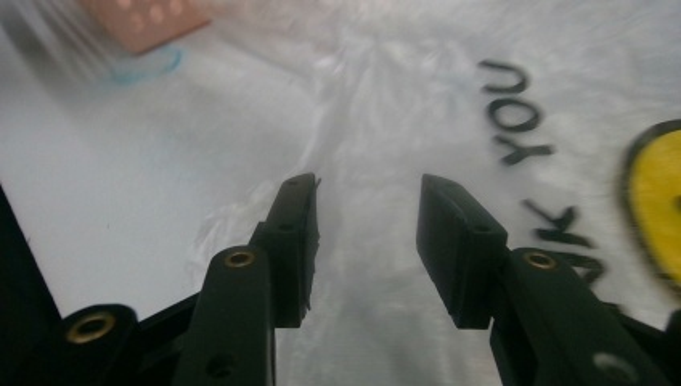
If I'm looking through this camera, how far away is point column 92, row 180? It's about 18.3 centimeters away.
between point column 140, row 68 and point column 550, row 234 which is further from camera That would be point column 140, row 68.
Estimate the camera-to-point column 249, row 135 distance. I'd say 19.8 centimeters.
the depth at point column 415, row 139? Looks like 19.0 centimeters.
